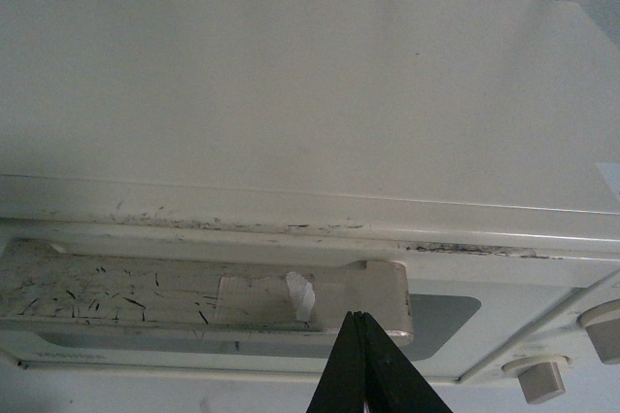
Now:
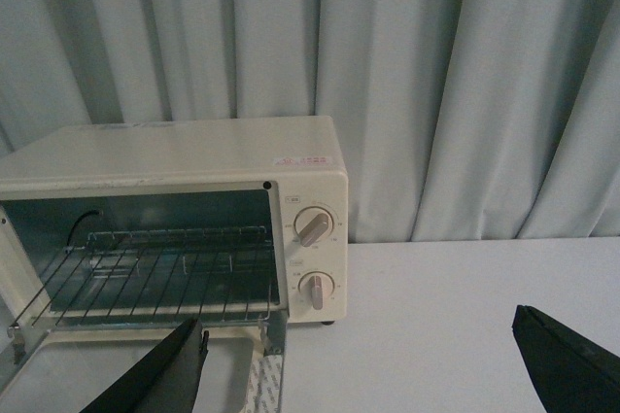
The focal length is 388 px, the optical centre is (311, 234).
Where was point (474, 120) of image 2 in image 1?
out of view
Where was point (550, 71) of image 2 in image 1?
out of view
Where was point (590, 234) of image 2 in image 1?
out of view
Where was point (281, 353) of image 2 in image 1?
out of view
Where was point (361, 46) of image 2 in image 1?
out of view
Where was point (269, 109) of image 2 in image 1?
out of view
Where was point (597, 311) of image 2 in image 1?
out of view
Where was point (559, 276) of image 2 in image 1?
out of view
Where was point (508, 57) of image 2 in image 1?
out of view
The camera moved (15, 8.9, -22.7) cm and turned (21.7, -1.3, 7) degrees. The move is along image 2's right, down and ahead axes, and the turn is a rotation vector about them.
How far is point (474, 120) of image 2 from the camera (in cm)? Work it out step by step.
Same point in image 1: out of view, so can't triangulate
Depth by eye ~ 47.7 cm
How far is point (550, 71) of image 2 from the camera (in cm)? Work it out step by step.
Same point in image 1: out of view, so can't triangulate
Depth by eye ~ 46.0 cm
